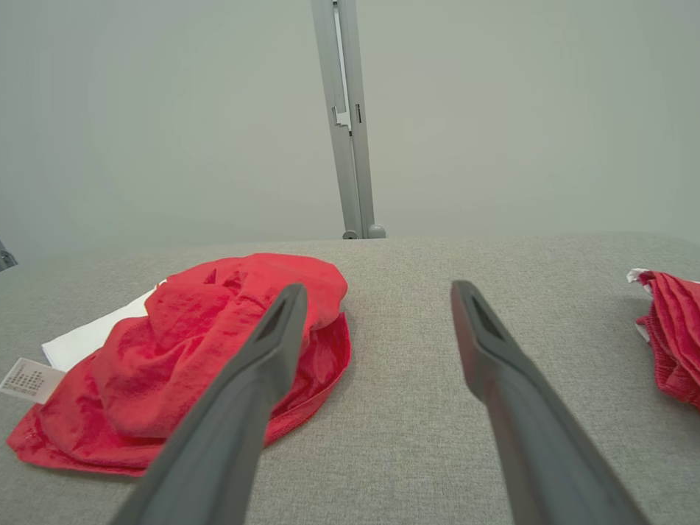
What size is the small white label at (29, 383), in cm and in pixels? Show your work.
Real size ≈ 2.5 cm
Opposite edges: (25, 398), (37, 363)
Size in pixels = √((37 - 25)² + (398 - 363)²) = 37 px
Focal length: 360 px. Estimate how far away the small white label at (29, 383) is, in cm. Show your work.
Depth = focal length × real size / size in pixels = 360 × 2.5 / 37 = 24.3 cm
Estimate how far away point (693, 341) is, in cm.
23.3
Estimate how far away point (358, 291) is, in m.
0.39
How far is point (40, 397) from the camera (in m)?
0.25
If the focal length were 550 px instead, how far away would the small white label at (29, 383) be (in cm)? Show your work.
Depth = focal length × real size / size in pixels = 550 × 2.5 / 37 = 37.2 cm
